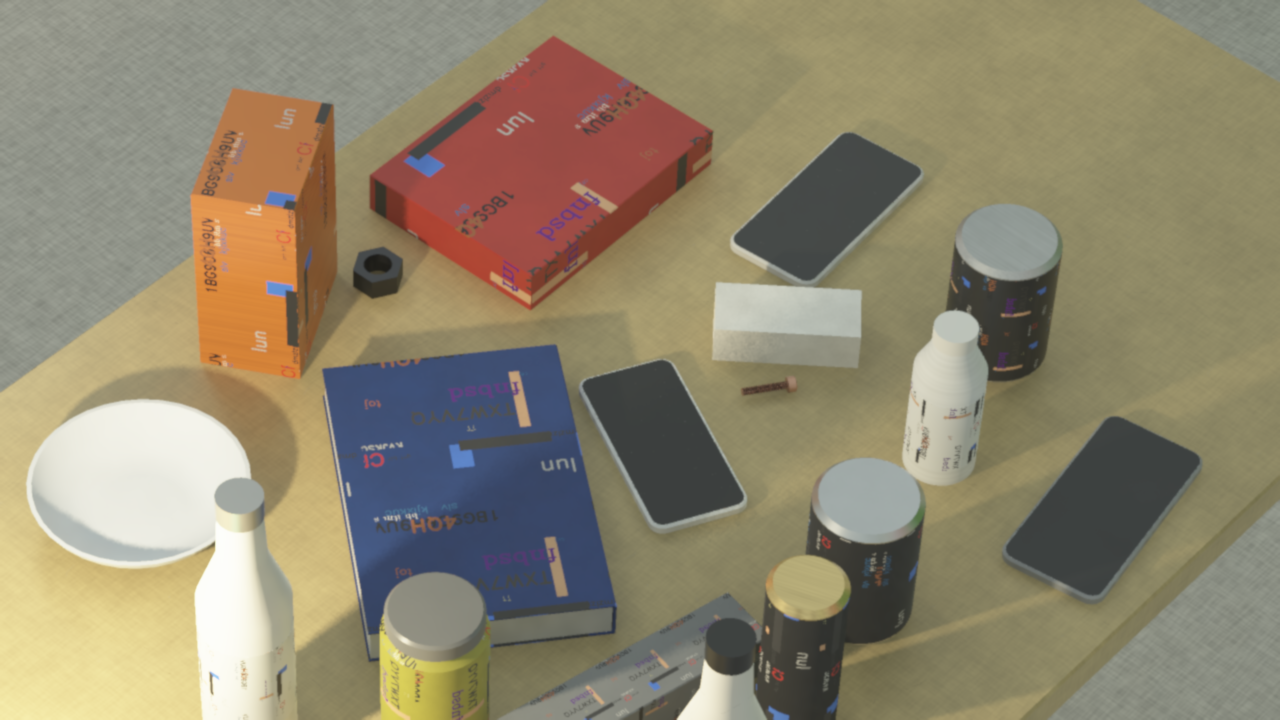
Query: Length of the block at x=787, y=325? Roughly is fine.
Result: around 0.1 m
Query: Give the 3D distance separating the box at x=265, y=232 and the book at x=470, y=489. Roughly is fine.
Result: Around 0.2 m.
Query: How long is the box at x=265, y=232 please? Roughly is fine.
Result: Roughly 0.2 m at its longest.
